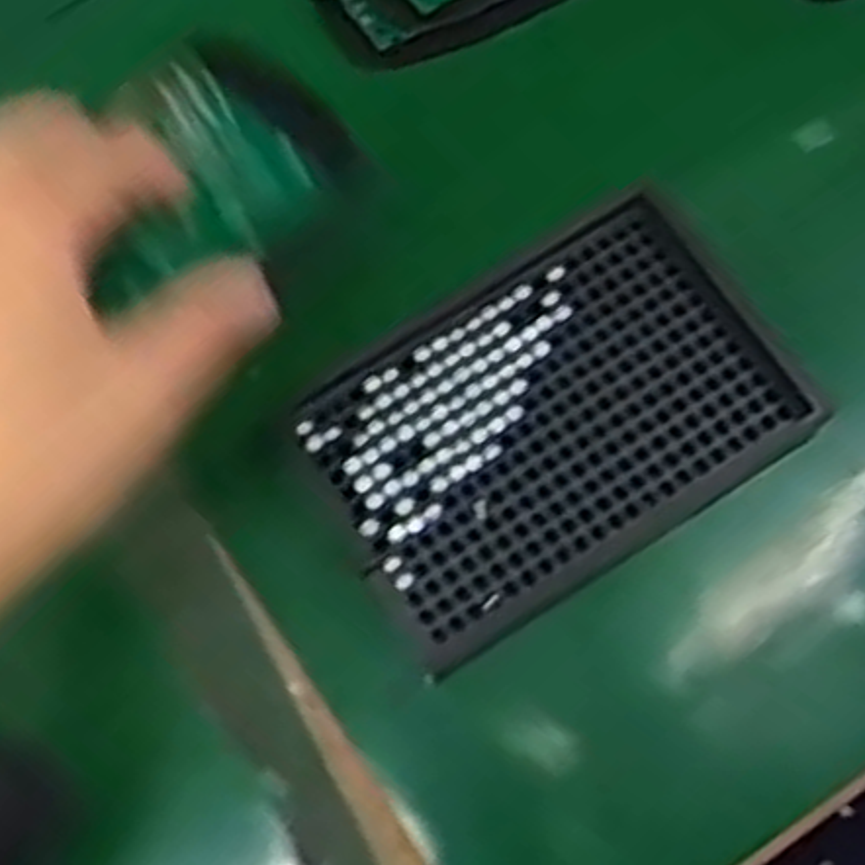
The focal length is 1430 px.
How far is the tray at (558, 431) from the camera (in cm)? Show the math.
Edges: (364, 578), (759, 326)
Real size ≈ 13.6 cm
Size in pixels = √((759 − 364)² + (578 − 326)²) = 469 px
Depth = focal length × real size / size in pixels = 1430 × 13.6 / 469 = 41.5 cm
